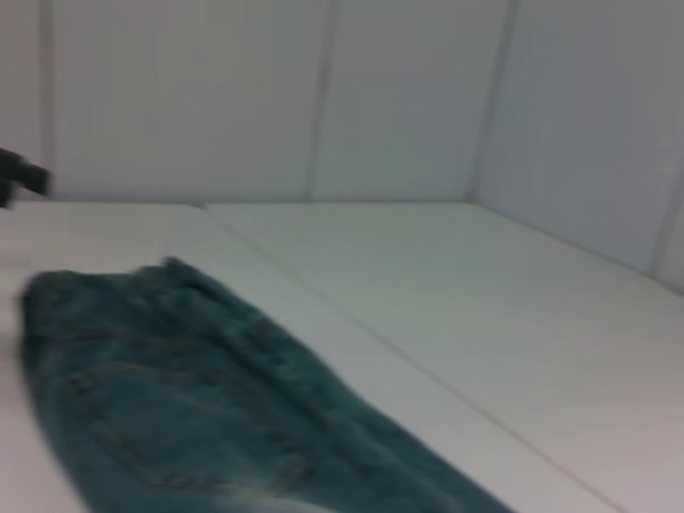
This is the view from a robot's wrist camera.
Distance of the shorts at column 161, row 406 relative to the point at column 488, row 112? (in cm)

About 97.3 centimeters, straight-line.

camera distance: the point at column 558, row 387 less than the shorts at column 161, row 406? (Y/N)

N

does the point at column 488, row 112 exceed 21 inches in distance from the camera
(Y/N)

Y

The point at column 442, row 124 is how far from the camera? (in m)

About 1.193 meters from the camera.

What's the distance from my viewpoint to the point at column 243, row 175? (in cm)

The camera is 99.2 centimeters from the point at column 243, row 175.

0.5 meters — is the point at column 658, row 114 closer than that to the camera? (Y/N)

N

